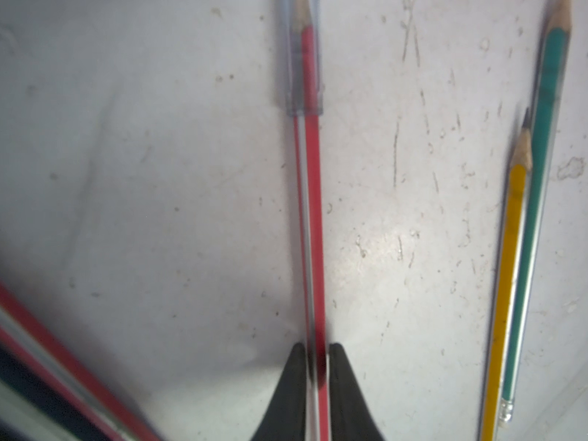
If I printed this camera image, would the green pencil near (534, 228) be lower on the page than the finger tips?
no
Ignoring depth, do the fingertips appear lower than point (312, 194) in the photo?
yes
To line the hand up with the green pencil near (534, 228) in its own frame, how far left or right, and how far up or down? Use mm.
87 to the right and 38 up
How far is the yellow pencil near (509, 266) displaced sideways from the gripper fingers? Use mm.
81 to the right
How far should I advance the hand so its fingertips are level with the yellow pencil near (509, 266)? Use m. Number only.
0.024
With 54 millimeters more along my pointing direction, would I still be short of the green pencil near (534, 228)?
no
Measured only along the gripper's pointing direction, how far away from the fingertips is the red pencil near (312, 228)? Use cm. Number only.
1.1
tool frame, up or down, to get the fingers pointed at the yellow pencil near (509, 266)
up
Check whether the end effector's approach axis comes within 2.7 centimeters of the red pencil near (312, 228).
no
